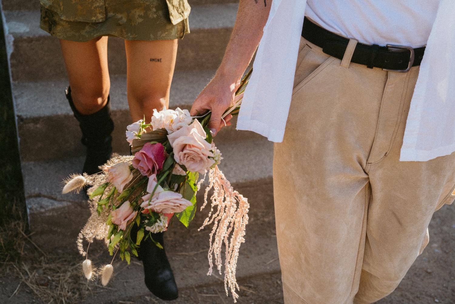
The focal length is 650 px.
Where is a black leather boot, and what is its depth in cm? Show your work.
Pixel: (95, 135)
Opposite edges: (69, 86), (99, 170)
Size in the image = √((99 − 69)² + (170 − 86)²) = 89 px
True size ≈ 27.4 cm
Depth = focal length × true size / size in the image = 650 × 27.4 / 89 = 200.1 cm
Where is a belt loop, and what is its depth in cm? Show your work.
Pixel: (348, 53)
Opposite edges: (343, 67), (354, 39)
Size in the image = √((354 − 343)² + (67 − 39)²) = 30 px
True size ≈ 5.7 cm
Depth = focal length × true size / size in the image = 650 × 5.7 / 30 = 123.5 cm
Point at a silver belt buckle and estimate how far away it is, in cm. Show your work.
Pixel: (410, 59)
Opposite edges: (400, 45), (406, 71)
Size in the image = √((406 − 400)² + (71 − 45)²) = 27 px
True size ≈ 5.1 cm
Depth = focal length × true size / size in the image = 650 × 5.1 / 27 = 122.8 cm
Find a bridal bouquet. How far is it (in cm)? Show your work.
Pixel: (163, 191)
Opposite edges: (77, 239), (237, 113)
Size in the image = √((237 − 77)² + (239 − 113)²) = 204 px
True size ≈ 41.7 cm
Depth = focal length × true size / size in the image = 650 × 41.7 / 204 = 132.9 cm
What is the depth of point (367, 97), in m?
1.254
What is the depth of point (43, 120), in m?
2.101
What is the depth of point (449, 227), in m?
2.329
